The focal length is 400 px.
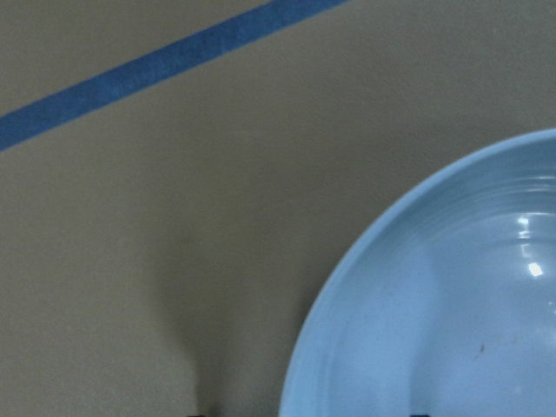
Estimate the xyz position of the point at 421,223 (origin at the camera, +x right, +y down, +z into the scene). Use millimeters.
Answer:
(49, 4, 139)

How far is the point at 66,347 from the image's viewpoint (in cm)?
14.0

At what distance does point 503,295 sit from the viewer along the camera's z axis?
14.9 centimetres

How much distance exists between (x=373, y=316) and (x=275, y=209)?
51mm

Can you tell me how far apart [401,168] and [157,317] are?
0.338 ft

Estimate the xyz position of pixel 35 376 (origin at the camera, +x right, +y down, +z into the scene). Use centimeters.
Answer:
(-8.5, 5.8, 14.0)

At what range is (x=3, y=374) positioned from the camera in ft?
0.455

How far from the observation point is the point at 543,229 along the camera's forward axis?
0.480 feet

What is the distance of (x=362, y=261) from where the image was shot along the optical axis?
0.449 feet

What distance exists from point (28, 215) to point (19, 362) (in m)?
0.052

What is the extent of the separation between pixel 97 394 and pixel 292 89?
128 mm

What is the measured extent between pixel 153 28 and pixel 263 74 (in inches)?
1.53

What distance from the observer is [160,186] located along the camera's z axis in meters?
0.138

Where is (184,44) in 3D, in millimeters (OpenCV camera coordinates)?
(-31, -55, 134)

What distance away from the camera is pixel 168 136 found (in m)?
0.137

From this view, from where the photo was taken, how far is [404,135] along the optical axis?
0.482 feet

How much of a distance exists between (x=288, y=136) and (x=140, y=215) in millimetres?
58

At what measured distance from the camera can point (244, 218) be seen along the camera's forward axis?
143 mm
